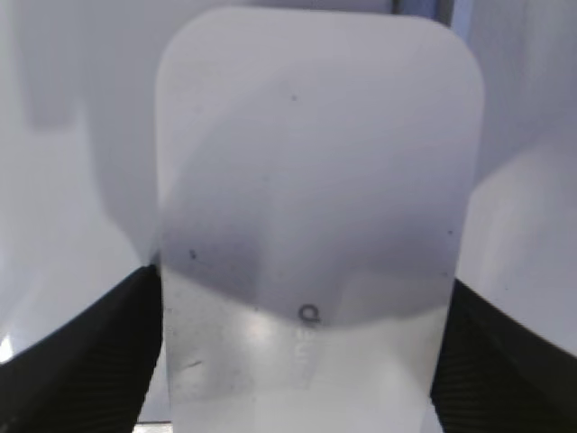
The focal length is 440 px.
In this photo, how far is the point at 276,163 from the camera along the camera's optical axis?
87 mm

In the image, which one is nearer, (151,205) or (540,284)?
(151,205)

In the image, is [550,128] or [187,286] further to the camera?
[550,128]

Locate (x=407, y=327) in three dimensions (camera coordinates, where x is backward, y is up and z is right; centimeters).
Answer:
(-9.8, -2.8, 2.6)

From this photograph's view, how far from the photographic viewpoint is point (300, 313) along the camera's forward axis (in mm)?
96

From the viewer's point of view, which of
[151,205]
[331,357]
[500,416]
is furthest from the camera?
[151,205]

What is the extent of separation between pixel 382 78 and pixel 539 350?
5.7cm

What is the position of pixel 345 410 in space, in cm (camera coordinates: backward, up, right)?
(-10.7, -5.1, 1.3)

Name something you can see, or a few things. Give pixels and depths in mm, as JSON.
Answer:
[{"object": "white rounded plastic eraser", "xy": [316, 180], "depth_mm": 88}]

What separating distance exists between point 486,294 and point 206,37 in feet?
0.405

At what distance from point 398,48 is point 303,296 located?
5.3 centimetres

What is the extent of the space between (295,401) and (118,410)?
0.128ft

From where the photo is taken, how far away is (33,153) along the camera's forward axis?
0.378 feet

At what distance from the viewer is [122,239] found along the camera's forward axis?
126 mm

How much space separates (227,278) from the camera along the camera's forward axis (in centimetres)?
9.3

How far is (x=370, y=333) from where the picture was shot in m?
0.098

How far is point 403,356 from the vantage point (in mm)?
101

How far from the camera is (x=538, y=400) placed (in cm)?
6.6
